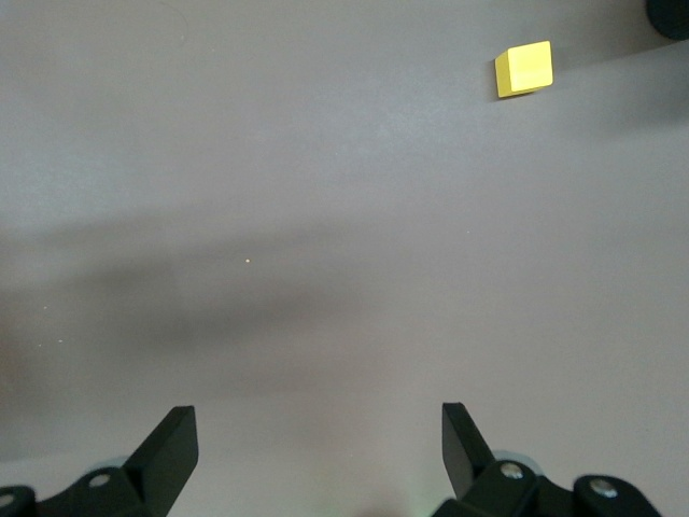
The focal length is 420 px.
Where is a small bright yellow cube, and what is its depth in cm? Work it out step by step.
Pixel: (522, 67)
Endpoints: (520, 47), (529, 92)
Size in pixels = √((529 − 520)² + (92 − 47)²) = 46 px
Real size ≈ 5.3 cm
Depth = focal length × real size / size in pixels = 420 × 5.3 / 46 = 48.4 cm
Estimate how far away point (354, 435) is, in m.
0.64
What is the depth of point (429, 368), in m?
0.61
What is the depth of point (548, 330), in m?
0.60
